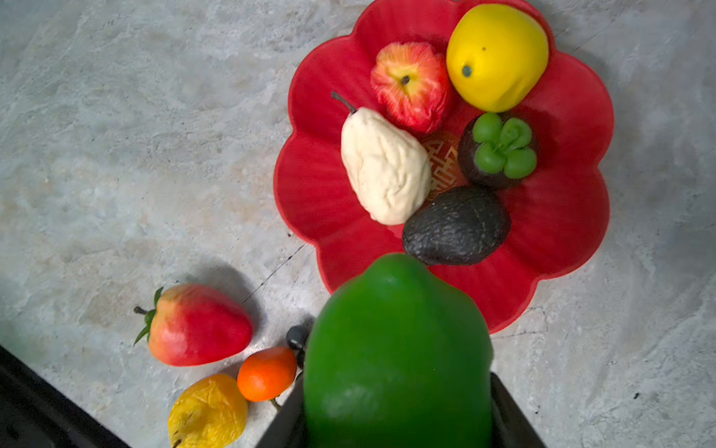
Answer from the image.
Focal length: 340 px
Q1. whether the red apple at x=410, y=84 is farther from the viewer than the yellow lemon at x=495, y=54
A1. Yes.

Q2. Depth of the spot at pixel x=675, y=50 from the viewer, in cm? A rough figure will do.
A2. Approximately 26cm.

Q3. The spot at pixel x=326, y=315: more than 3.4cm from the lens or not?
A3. Yes.

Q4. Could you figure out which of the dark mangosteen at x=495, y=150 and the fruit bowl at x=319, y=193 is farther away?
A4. The fruit bowl.

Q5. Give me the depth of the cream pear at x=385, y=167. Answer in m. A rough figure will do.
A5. Approximately 0.23m.

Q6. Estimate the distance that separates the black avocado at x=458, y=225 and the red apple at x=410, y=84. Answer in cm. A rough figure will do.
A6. Approximately 10cm.

